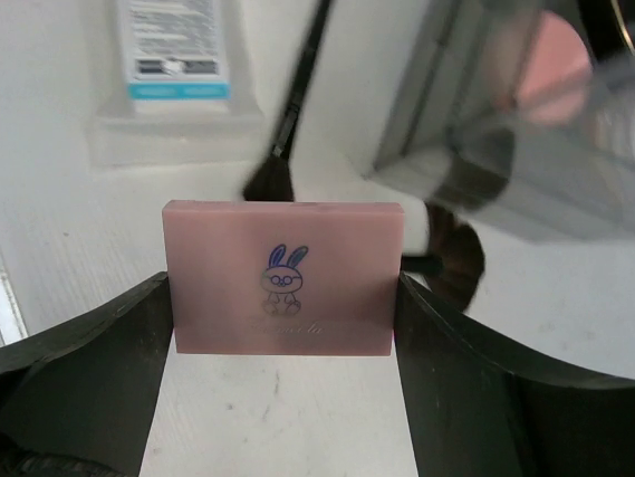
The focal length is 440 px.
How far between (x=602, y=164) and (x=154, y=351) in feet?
0.768

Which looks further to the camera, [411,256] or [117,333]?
[411,256]

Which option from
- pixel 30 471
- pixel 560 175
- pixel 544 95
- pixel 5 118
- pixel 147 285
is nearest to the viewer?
pixel 30 471

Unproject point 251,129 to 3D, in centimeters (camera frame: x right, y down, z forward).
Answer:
(-4.7, -7.8, 31.2)

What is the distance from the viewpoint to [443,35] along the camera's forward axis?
29.7 cm

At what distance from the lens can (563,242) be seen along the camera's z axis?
0.377 m

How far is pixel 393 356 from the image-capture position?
33.7 cm

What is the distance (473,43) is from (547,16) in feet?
0.129

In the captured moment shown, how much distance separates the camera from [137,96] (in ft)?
0.866

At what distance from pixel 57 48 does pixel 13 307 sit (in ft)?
0.567

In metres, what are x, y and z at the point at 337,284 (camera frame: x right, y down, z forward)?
(0.006, 0.014, 0.136)

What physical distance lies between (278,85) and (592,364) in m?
0.352

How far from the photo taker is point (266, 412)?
0.311 m

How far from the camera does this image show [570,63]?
22.7 centimetres

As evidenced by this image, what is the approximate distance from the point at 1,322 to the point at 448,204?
1.060ft

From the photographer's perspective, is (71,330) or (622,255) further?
(622,255)

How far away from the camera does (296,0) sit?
1.064 feet

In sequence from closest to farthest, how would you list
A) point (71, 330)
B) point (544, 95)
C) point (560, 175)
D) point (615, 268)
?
point (71, 330) < point (544, 95) < point (560, 175) < point (615, 268)

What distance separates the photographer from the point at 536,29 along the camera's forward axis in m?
0.212

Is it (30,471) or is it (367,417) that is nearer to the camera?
(30,471)

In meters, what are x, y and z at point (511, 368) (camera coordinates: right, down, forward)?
(0.032, 0.022, 0.074)

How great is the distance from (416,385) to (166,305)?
0.077 m

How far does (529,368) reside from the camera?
0.074 metres
